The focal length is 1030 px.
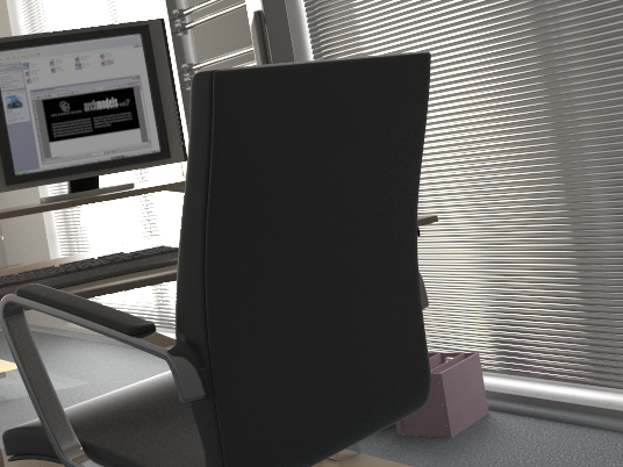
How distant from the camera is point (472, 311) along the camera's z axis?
349 cm

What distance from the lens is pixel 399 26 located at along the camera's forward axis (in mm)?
3494

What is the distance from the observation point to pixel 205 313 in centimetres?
135

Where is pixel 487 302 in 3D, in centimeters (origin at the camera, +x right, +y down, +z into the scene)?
(56, 22, 342)

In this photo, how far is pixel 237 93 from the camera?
4.26 feet

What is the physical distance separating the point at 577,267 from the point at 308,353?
1776 mm

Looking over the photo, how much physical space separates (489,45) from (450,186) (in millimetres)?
497

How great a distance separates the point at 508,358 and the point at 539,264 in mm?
359

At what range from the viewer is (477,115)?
330cm

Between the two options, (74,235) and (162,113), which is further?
(74,235)

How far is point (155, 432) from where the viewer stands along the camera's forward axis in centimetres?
161

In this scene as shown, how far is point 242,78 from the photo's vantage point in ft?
4.27

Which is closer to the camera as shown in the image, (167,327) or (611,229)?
(611,229)

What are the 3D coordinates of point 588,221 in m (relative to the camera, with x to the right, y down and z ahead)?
(0.78, -0.04, 3.04)

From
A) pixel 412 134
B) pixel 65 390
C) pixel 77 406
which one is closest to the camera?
pixel 412 134

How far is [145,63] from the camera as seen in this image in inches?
101

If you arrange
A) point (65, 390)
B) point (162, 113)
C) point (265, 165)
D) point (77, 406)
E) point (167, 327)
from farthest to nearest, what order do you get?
1. point (167, 327)
2. point (65, 390)
3. point (162, 113)
4. point (77, 406)
5. point (265, 165)

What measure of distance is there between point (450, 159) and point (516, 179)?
0.28 m

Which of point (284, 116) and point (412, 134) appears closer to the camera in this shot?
point (284, 116)

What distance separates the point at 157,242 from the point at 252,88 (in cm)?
147

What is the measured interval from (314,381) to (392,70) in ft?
1.56

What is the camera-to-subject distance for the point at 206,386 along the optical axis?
137 centimetres

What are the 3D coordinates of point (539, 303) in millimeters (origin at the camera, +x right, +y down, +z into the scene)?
(689, 211, 3247)
